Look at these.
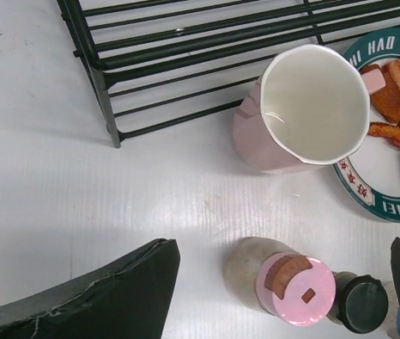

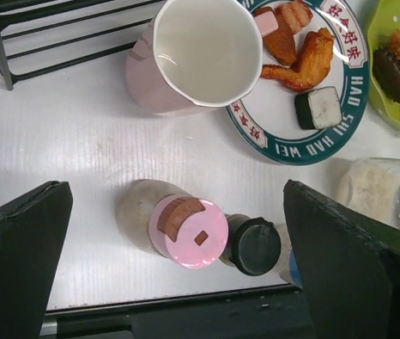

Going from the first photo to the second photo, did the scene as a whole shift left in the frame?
yes
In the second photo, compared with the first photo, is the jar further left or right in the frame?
left
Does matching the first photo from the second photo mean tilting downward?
no
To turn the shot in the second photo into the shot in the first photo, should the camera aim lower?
no
